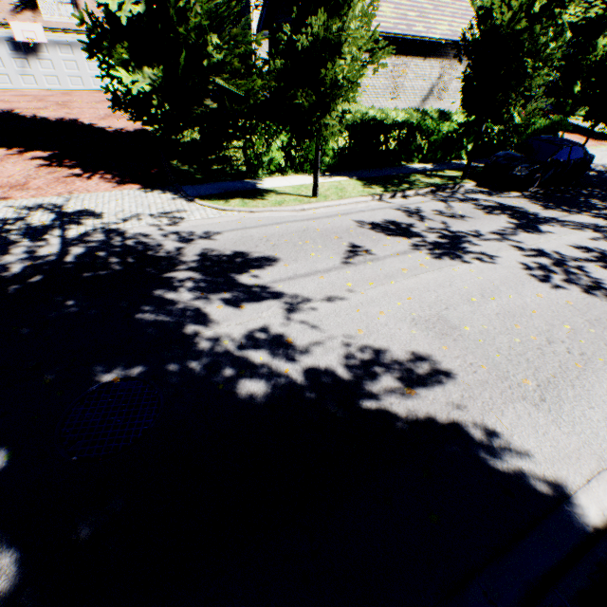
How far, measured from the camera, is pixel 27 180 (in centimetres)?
1008

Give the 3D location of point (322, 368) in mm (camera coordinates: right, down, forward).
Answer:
(286, 955, 4461)

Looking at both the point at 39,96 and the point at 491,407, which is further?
the point at 39,96

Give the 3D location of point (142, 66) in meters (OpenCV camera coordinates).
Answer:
(-4.73, -6.97, 8.94)

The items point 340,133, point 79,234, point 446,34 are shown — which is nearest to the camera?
point 79,234

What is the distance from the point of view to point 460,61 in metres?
11.3

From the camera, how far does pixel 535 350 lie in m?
4.93

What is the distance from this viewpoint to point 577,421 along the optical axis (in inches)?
155

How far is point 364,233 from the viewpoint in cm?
827

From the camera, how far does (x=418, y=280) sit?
6477 millimetres

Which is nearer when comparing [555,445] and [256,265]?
[555,445]

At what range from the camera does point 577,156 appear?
1220 cm

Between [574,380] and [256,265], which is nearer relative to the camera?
[574,380]

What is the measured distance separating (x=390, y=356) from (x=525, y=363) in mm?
2093

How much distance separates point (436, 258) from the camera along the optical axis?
23.9 feet

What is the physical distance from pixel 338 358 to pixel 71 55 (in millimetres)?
30872

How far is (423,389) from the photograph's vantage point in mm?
4250

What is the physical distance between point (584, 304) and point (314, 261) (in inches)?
216

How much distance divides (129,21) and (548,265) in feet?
44.7

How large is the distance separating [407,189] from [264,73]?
669 cm

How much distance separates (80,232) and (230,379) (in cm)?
622

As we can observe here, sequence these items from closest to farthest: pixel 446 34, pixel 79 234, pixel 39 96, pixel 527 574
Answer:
1. pixel 527 574
2. pixel 79 234
3. pixel 446 34
4. pixel 39 96

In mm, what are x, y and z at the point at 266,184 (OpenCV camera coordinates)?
(-1364, -4332, 11047)
